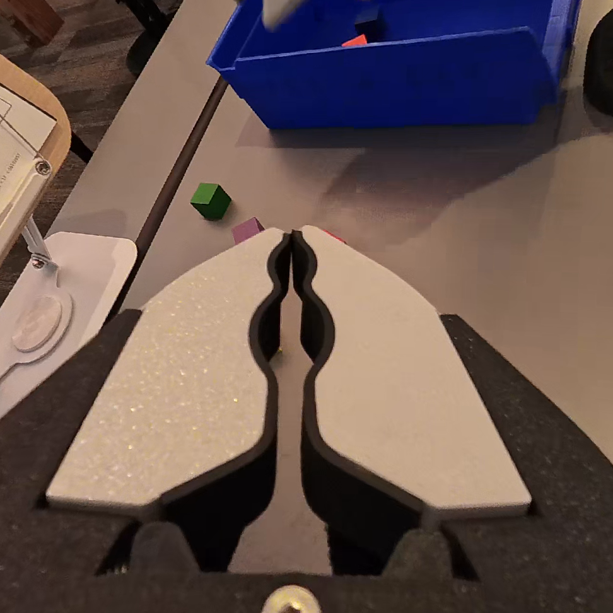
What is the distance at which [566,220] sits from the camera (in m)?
0.363

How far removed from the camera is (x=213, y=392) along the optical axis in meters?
0.080

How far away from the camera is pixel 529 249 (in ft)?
1.197

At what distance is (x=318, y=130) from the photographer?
0.505 metres

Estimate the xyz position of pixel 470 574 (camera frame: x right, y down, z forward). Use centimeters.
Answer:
(1.9, 3.0, 6.1)

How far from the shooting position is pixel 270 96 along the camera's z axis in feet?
1.547

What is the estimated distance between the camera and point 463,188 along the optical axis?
16.07 inches

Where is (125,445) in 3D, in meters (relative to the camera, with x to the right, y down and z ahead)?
(-0.025, 0.019, 0.072)

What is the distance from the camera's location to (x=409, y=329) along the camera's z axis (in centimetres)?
9.4

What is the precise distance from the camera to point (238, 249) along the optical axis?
114mm
